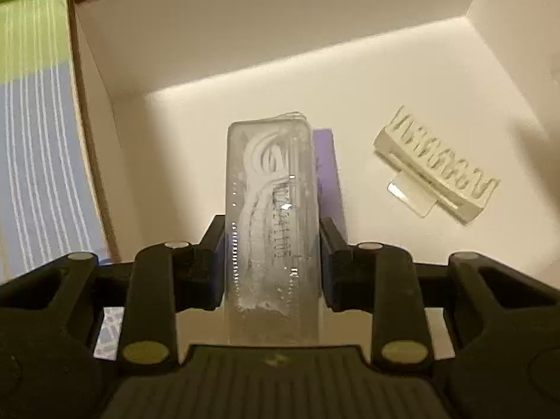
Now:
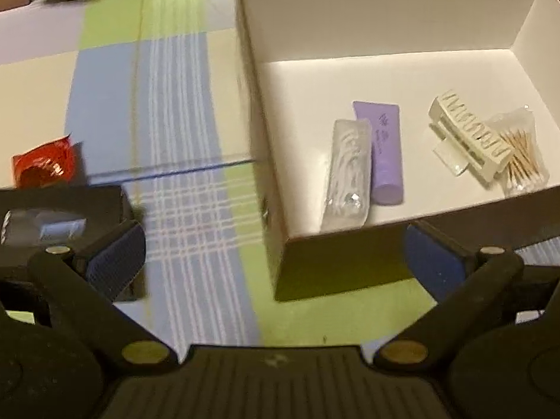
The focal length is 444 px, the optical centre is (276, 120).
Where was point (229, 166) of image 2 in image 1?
hidden
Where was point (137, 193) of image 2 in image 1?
hidden
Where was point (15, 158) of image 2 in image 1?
out of view
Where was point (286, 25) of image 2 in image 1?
[161, 45]
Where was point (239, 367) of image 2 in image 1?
on the gripper
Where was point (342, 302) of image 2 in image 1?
hidden
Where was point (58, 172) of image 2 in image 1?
out of view
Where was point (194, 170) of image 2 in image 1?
hidden
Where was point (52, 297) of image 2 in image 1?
on the gripper
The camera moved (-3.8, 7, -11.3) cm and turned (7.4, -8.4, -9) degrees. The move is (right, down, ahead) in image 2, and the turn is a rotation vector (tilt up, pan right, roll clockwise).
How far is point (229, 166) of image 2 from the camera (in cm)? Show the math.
Same point in image 1: hidden, so can't triangulate
Estimated depth ≈ 37.5 cm
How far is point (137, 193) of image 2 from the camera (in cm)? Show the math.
Same point in image 1: hidden, so can't triangulate
Estimated depth ≈ 35.1 cm
